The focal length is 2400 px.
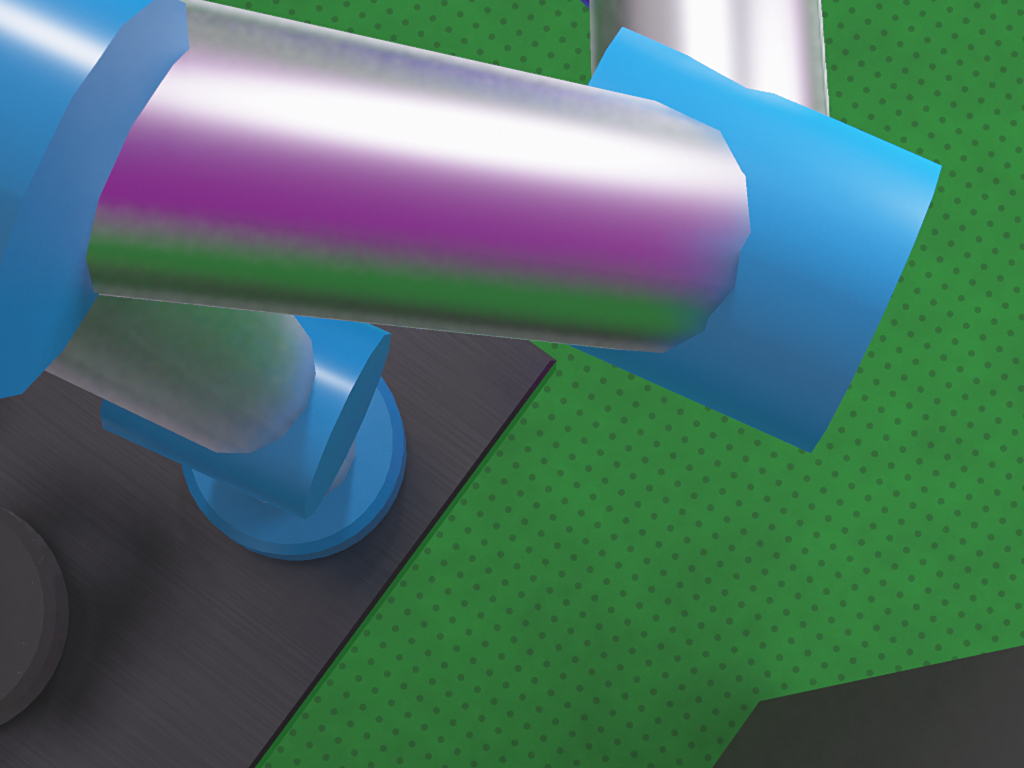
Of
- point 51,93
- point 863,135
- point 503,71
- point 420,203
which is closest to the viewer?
point 51,93

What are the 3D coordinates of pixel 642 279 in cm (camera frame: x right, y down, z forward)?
(2.5, -2.0, 46.1)

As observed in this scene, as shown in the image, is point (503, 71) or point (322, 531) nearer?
point (503, 71)

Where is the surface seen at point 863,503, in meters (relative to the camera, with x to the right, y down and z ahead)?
(0.282, 0.096, 1.925)

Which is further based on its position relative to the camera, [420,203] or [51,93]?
[420,203]

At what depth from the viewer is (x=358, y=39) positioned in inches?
16.69

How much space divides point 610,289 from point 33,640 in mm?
528

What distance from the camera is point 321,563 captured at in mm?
969

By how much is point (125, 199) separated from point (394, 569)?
1.990 feet

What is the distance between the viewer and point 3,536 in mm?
936

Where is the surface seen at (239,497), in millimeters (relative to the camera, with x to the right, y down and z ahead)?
(-107, 44, 938)

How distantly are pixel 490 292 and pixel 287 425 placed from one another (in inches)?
12.44

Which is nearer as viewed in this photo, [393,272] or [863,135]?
[393,272]

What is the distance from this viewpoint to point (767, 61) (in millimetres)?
504

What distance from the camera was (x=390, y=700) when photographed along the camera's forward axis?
1.901 meters

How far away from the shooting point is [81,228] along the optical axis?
36.6 centimetres

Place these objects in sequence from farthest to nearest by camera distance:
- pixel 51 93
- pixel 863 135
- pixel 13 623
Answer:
pixel 13 623, pixel 863 135, pixel 51 93

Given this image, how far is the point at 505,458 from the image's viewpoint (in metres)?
1.930

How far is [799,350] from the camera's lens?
48.1 centimetres

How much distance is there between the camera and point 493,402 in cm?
97.9

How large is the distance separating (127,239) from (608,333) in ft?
0.407

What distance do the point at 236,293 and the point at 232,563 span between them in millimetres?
575

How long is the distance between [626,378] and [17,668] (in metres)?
1.058
